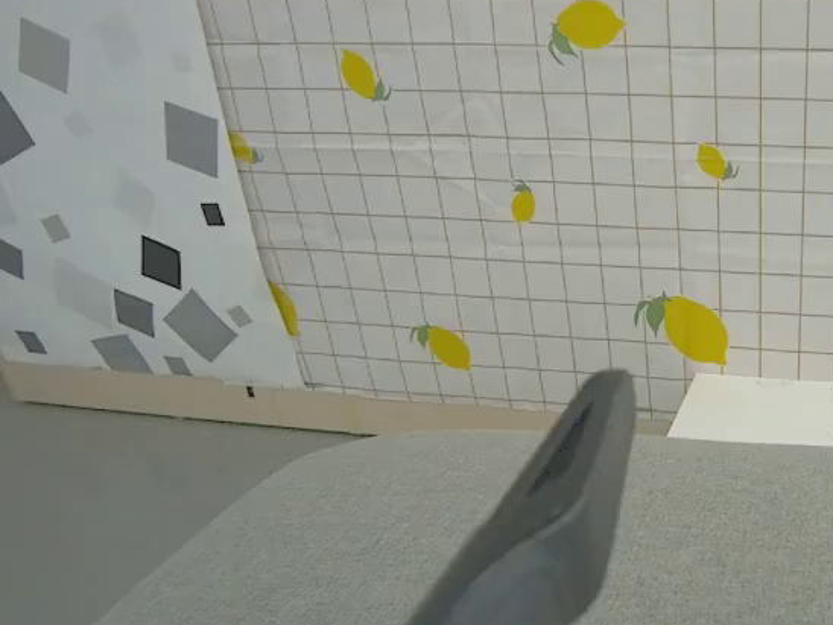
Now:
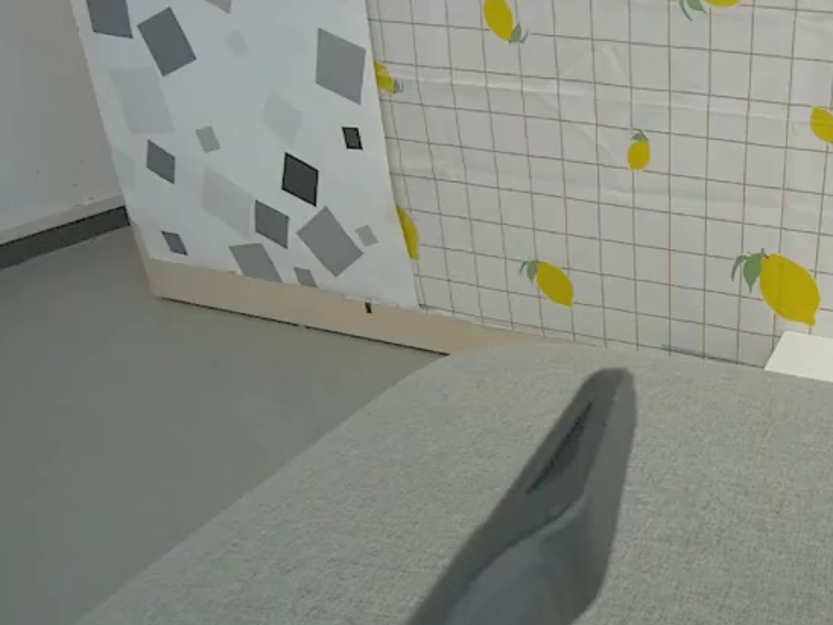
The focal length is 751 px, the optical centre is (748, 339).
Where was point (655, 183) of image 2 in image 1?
[544, 234]
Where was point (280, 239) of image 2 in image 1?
[146, 328]
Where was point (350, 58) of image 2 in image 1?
[202, 130]
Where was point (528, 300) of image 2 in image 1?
[422, 367]
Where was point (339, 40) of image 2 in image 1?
[188, 112]
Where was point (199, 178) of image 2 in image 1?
[50, 271]
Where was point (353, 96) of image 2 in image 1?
[209, 170]
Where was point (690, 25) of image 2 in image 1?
[562, 69]
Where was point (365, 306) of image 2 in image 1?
[247, 390]
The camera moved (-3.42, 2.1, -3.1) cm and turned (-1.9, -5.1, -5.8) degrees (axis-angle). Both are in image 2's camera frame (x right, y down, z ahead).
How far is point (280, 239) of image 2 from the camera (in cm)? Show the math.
In image 1: (146, 328)
Lens distortion: too large to triangulate
Depth ≈ 118.3 cm
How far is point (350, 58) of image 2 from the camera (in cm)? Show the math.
In image 1: (202, 130)
Lens distortion: too large to triangulate
Depth ≈ 100.7 cm
